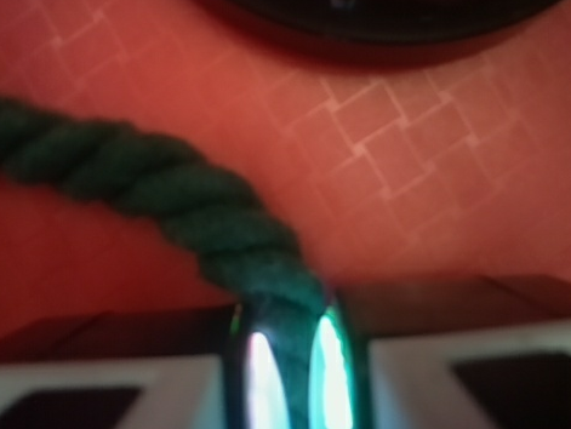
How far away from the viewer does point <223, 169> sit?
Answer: 2.1 inches.
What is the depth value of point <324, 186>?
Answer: 2.1 inches.
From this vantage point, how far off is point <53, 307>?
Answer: 2.2 inches.
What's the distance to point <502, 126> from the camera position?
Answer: 2.1 inches.
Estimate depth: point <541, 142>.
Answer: 2.1 inches.
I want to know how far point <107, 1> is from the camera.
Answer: 2.1 inches.
